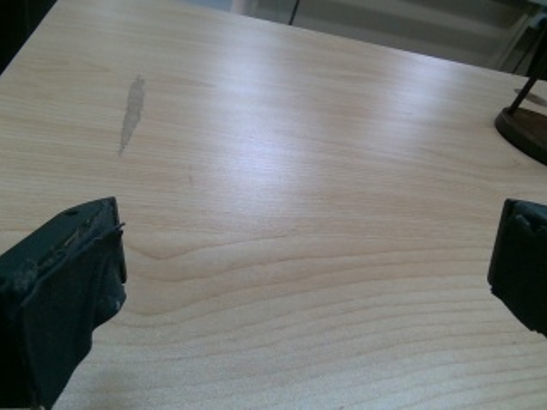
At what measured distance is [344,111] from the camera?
0.967ft

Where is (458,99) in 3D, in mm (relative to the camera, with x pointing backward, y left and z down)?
(-396, -197, -112)

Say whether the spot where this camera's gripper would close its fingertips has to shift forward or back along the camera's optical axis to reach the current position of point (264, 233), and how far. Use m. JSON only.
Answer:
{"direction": "forward", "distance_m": 0.060}

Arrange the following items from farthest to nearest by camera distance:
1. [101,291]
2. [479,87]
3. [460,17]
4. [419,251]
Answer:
[460,17], [479,87], [419,251], [101,291]

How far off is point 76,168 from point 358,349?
5.79 inches

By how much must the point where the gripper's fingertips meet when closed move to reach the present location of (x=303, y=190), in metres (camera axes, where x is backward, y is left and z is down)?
(-0.092, -0.008, -0.010)

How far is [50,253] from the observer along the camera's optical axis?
0.061 metres

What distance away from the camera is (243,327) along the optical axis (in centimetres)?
13.4

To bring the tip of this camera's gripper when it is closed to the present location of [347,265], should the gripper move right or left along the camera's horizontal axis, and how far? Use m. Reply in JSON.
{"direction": "right", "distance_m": 0.026}

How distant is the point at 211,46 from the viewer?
32.7cm

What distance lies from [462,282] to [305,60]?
0.262m

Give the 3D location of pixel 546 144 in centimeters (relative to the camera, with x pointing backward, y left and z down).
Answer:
(-32.6, -23.9, -5.3)

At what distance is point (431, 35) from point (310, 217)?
5.701 feet

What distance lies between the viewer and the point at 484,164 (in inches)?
11.42

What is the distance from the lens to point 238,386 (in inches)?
4.63

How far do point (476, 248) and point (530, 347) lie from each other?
5.8cm

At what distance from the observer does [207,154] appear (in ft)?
0.678

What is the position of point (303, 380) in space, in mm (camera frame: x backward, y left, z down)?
(-125, -10, 59)

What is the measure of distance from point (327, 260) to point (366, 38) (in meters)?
1.627

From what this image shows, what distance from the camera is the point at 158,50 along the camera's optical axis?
0.292m

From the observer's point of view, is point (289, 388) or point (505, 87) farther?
point (505, 87)

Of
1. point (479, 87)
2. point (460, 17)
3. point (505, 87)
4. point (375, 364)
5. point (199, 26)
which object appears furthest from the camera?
point (460, 17)

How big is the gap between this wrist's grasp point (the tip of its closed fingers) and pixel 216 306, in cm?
5.3

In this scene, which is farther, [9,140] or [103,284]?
[9,140]

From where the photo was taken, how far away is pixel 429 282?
0.175m

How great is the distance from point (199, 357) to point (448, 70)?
1.602 ft

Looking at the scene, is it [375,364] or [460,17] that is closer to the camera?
[375,364]
